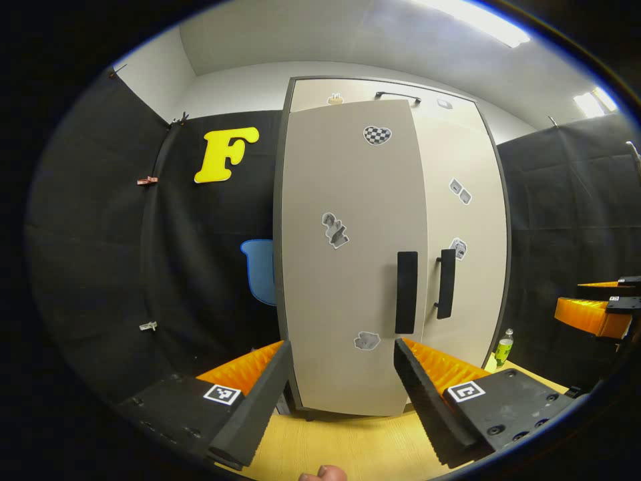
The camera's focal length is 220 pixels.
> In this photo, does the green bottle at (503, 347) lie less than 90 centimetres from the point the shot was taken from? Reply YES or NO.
YES
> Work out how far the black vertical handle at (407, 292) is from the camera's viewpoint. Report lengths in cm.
29.4
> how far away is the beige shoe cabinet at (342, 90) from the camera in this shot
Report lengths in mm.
396
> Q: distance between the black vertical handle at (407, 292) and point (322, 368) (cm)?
23.6
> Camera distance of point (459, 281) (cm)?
35.1
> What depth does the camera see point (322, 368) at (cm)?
34.3
